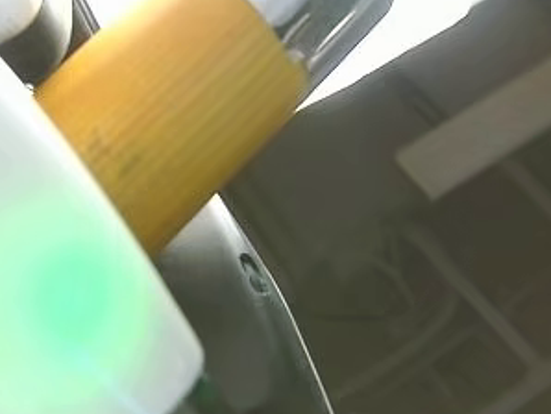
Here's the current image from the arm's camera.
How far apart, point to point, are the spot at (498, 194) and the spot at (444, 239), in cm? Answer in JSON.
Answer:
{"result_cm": 27.1}
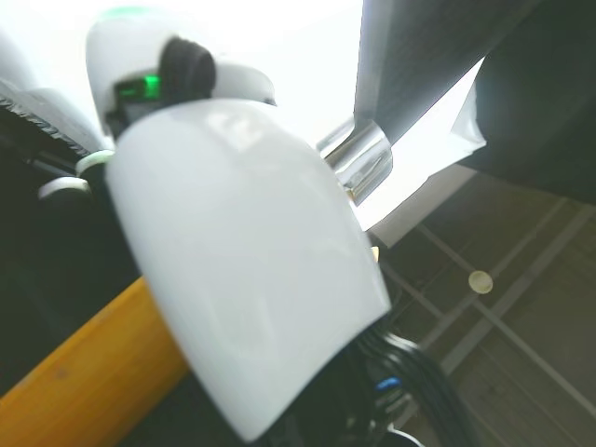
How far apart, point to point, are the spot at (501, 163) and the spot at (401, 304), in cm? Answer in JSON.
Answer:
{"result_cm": 160.1}
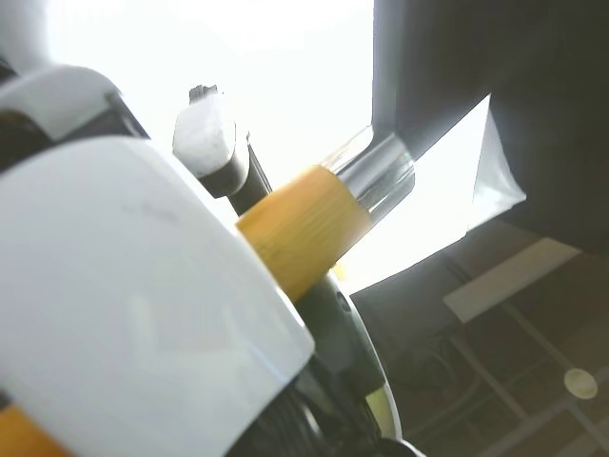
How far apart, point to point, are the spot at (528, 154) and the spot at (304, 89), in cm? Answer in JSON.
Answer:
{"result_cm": 52.6}
